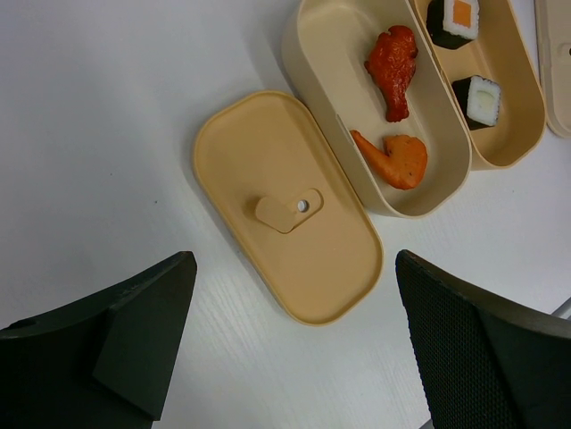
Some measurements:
Is the spot at pixel x=491, y=59 in excess of 200mm from the lens?
yes

Depth reading at the spot at pixel x=536, y=94?
323mm

which one closer to camera, the spot at pixel x=177, y=327 or the spot at pixel x=188, y=73?
the spot at pixel x=177, y=327

